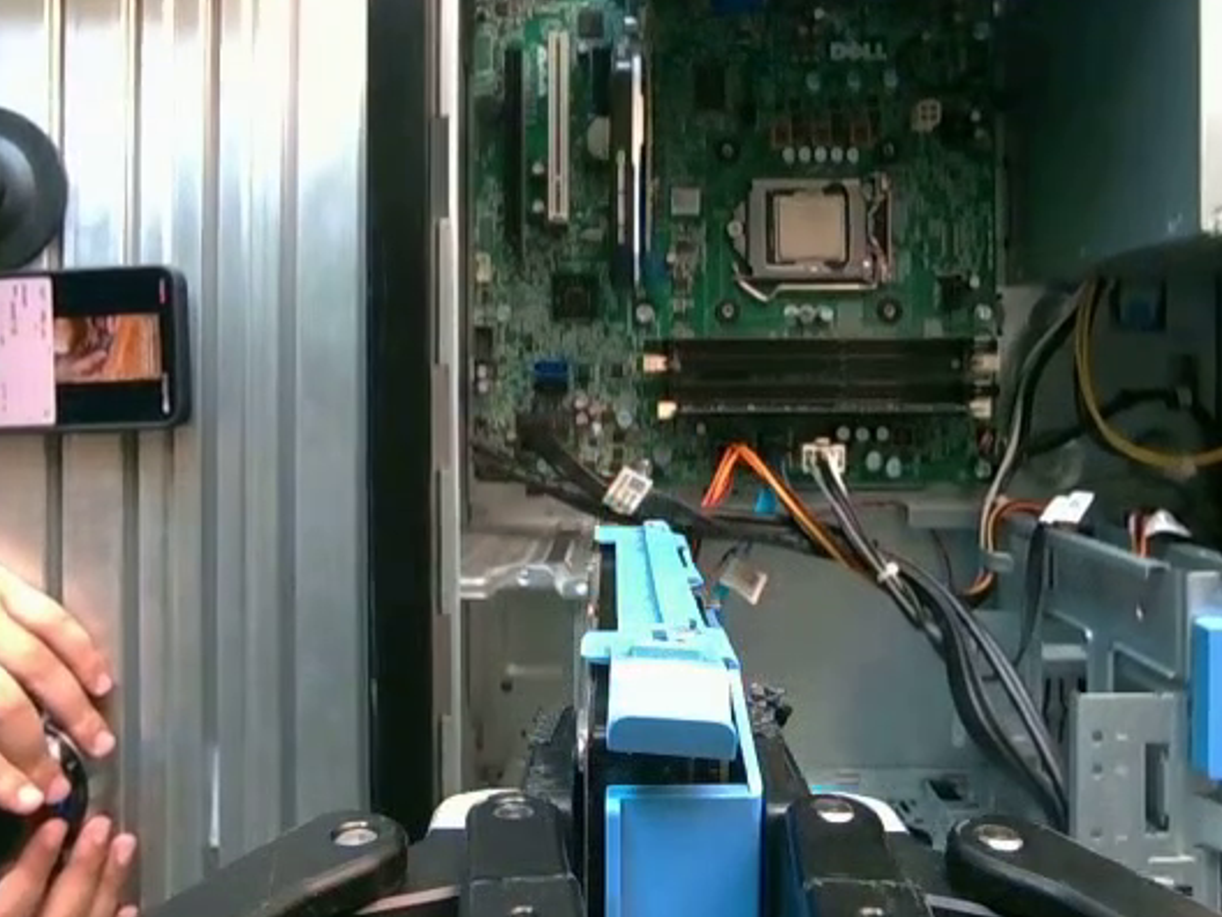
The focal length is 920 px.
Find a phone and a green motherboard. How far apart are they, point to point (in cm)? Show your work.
Phone: pixel (72, 348), depth ≈ 44.2 cm
Green motherboard: pixel (818, 140), depth ≈ 41.8 cm
Difference in the image plane ≈ 36.9 cm
Depth difference = 44.2 - 41.8 = 2.4 cm
Total distance = √(difference in the image plane² + depth difference²) = √(36.9² + 2.4²) = 37.0 cm
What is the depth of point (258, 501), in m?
0.451
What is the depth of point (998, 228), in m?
0.428
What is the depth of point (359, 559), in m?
0.448
